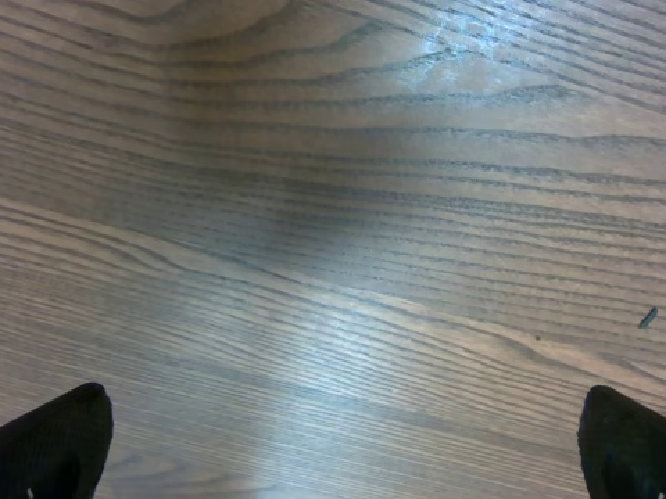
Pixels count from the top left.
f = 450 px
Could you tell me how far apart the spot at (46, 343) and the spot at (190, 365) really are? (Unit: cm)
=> 8
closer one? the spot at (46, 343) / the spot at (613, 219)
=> spot at (613, 219)
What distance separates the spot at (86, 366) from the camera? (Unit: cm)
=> 26
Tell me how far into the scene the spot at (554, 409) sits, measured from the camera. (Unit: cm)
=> 26
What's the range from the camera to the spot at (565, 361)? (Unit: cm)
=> 25
